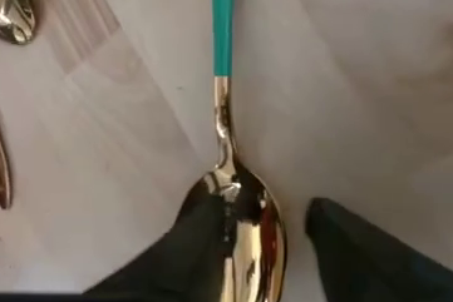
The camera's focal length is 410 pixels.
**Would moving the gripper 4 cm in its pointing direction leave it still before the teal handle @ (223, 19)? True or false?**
false

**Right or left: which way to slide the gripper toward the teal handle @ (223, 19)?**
left

